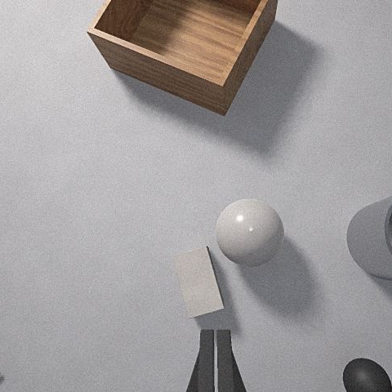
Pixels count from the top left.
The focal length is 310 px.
the bin at pixel (185, 42) ahead of fingertips along the gripper's pointing direction	0.330 m
EE-frame vertical error the bin at pixel (185, 42)	0.165 m up
fingertip distance (the ball at pixel (249, 232))	0.162 m
the block at pixel (198, 282) fingertip range	0.195 m
